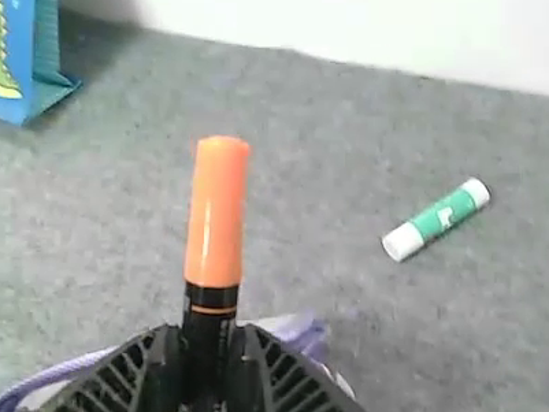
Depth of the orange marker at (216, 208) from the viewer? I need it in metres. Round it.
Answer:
Around 0.13 m.
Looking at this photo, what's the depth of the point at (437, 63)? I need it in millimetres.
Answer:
Around 552 mm.
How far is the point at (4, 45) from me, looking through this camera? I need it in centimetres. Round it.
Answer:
Around 60 cm.
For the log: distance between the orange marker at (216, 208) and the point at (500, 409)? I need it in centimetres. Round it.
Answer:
Around 31 cm.
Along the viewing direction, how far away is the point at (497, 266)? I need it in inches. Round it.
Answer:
Around 17 in.
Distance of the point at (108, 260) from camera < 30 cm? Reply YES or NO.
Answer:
NO.
